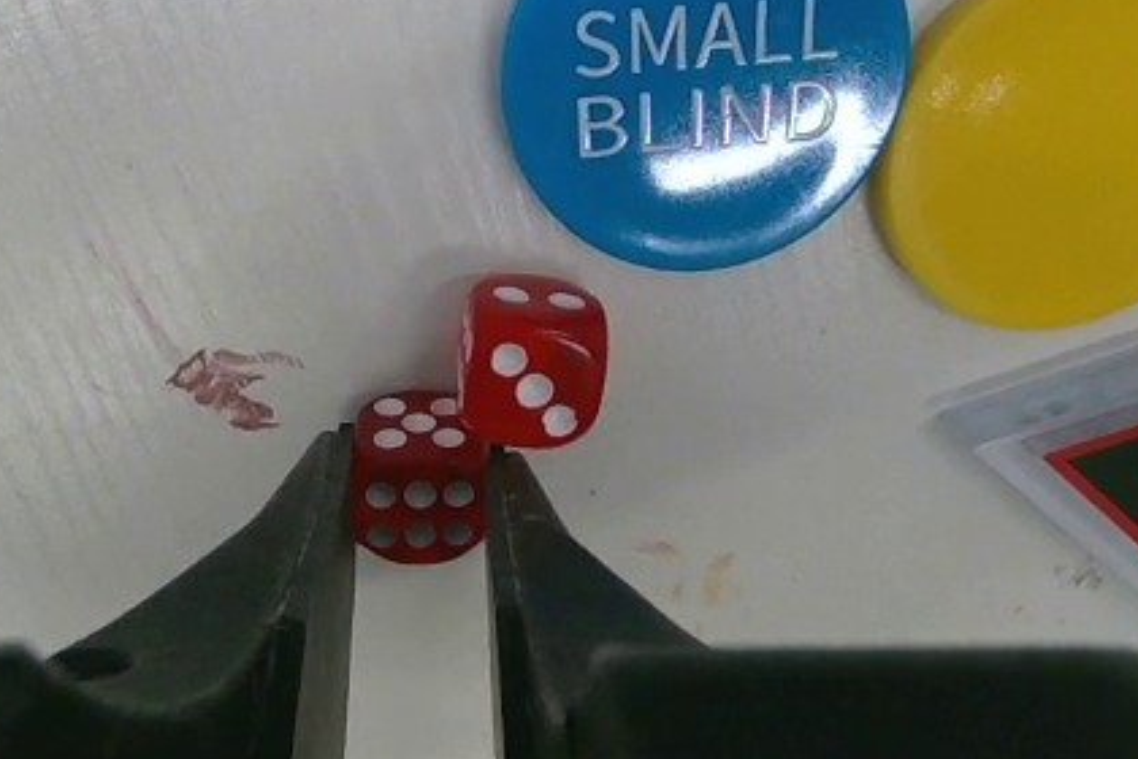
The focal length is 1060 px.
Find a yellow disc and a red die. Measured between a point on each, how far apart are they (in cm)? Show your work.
Yellow disc: at (1071, 158), depth: about 13.6 cm
Red die: at (529, 388), depth: about 13.1 cm
Offset in the image plane: about 7.6 cm
Depth offset = 13.6 - 13.1 = 0.5 cm
Straight-line distance = sqrt(offset in the image plane^2 + depth offset^2) = sqrt(7.6^2 + 0.5^2) = 7.6 cm
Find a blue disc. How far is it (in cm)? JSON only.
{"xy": [705, 44], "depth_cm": 12.7}
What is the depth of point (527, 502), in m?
0.12
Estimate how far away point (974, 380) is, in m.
0.15
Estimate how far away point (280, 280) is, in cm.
14.2
